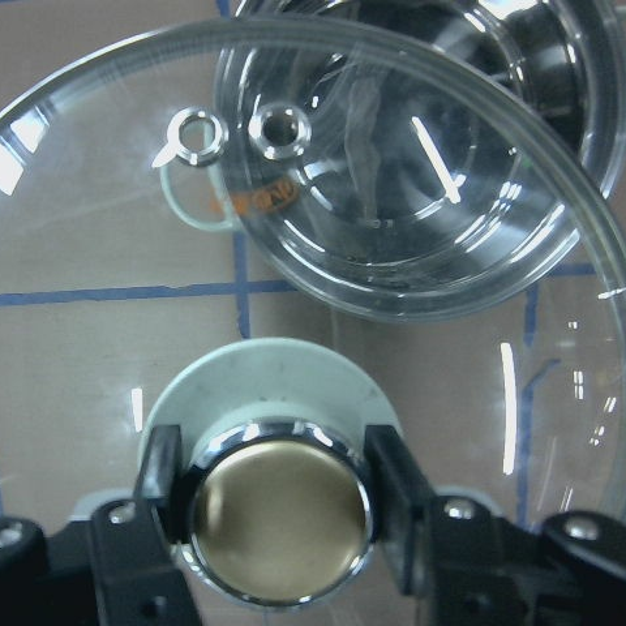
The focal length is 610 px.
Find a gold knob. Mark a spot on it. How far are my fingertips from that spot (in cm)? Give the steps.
Where the fingertips would meet: at (275, 459), depth ≈ 15.9 cm
Gold knob: at (281, 513), depth ≈ 12.9 cm
Ahead = object depth - fingertip depth = 12.9 - 15.9 = -3.0 cm
Right of the fingertips ≈ -0.1 cm
Down from the fingertips ≈ 0.4 cm
Straight-line distance = sqrt(ahead^2 + right^2 + down^2) = sqrt((-3.0)^2 + (-0.1)^2 + 0.4^2) = 3.0 cm
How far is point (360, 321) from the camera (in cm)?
50.4
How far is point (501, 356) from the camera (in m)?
0.507
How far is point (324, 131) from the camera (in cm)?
24.7
